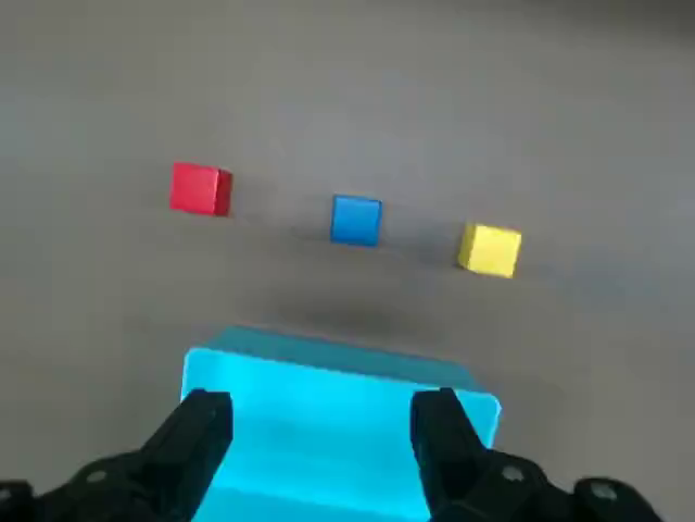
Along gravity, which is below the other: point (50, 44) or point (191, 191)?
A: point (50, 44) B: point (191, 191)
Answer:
A
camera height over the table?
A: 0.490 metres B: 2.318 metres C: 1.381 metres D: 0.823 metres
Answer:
A
